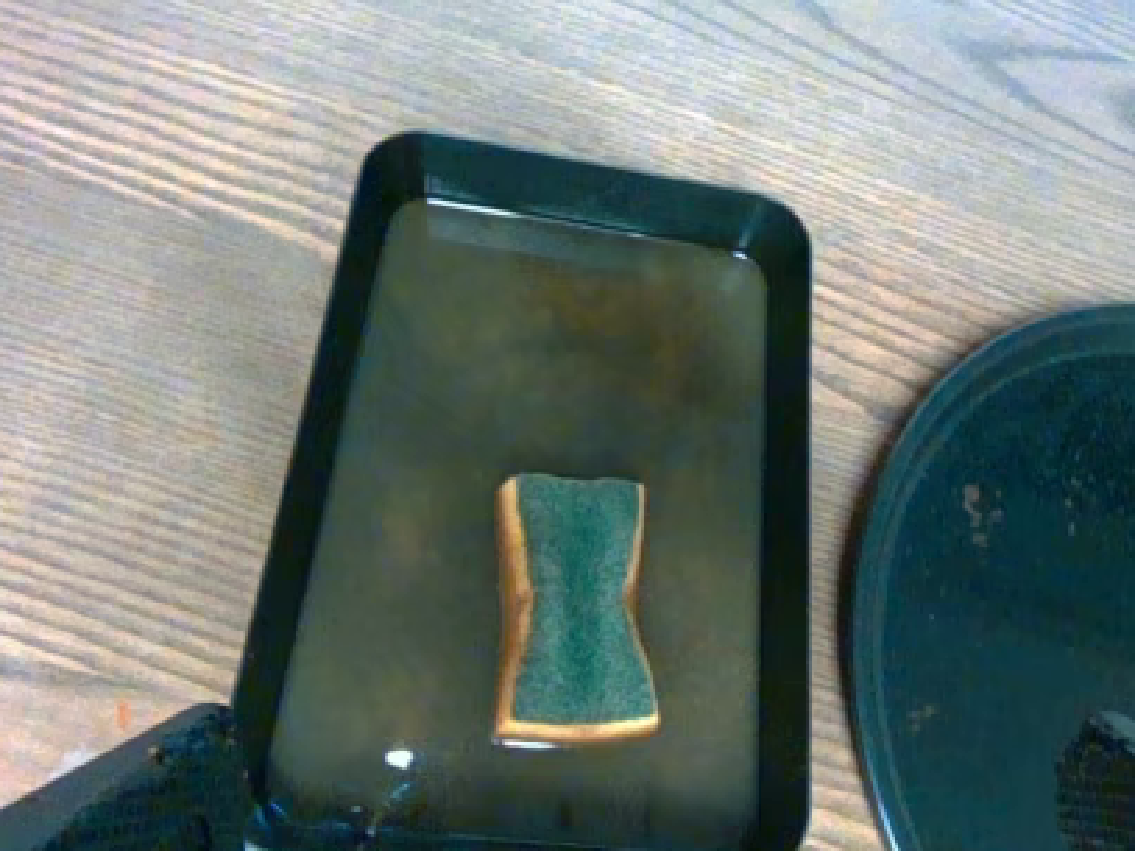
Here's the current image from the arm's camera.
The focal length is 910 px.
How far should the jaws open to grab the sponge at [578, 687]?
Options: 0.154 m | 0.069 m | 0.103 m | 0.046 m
0.046 m
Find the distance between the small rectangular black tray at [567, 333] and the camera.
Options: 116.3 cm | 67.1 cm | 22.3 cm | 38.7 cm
38.7 cm
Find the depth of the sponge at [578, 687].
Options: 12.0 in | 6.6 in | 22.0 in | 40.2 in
12.0 in
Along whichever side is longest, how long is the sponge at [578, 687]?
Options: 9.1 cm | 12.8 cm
9.1 cm
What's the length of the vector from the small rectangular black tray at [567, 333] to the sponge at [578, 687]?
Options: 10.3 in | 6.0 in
6.0 in
